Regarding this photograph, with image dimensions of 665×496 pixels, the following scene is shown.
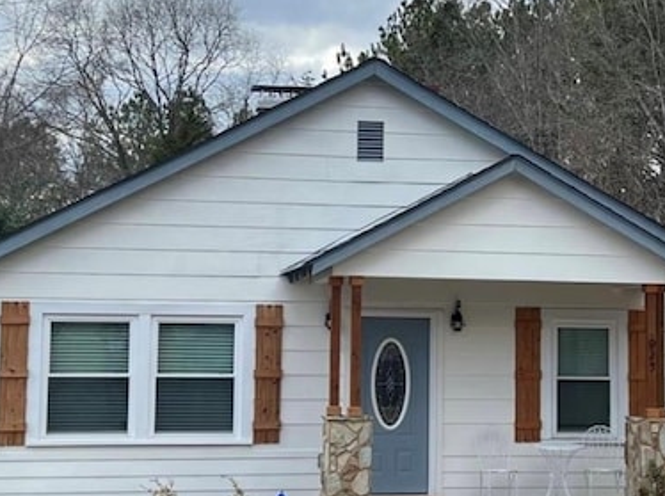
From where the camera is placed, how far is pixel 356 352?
1006 cm

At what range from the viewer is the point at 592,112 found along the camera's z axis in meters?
22.6

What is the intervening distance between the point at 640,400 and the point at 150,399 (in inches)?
191

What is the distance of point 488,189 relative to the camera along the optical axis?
10271 mm

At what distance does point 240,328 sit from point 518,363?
9.64 feet

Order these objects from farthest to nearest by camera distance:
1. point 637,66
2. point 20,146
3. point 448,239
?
point 20,146
point 637,66
point 448,239

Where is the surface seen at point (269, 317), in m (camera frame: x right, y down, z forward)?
(-0.64, 0.70, 11.28)

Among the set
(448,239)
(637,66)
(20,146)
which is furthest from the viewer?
(20,146)

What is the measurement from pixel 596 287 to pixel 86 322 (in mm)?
5326

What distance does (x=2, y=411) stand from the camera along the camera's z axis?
10.8m

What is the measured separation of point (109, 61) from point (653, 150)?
1621 cm

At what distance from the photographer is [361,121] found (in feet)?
39.0

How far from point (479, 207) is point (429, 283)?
1.53 meters

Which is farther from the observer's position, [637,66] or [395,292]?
[637,66]

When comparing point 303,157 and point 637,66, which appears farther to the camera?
point 637,66

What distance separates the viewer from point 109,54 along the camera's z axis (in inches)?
1241

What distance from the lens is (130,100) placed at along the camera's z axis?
3146 cm

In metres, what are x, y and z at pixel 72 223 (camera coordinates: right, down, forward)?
(-2.55, -0.24, 11.00)

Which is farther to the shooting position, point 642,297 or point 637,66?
point 637,66

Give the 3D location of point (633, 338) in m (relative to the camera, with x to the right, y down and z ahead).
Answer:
(3.14, 0.95, 11.42)

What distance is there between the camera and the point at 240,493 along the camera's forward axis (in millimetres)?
10914

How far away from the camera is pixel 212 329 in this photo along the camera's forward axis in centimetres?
1130

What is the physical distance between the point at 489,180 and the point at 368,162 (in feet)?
6.51
